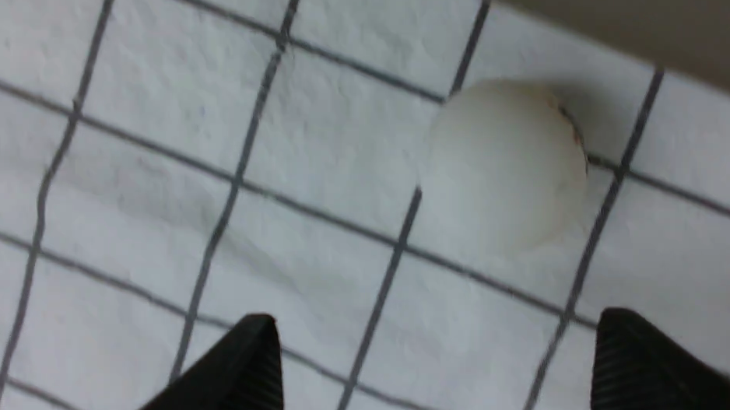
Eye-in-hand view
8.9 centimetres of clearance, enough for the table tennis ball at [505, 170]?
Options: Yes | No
Yes
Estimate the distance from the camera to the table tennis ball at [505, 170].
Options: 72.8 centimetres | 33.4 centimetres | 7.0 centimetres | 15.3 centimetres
15.3 centimetres
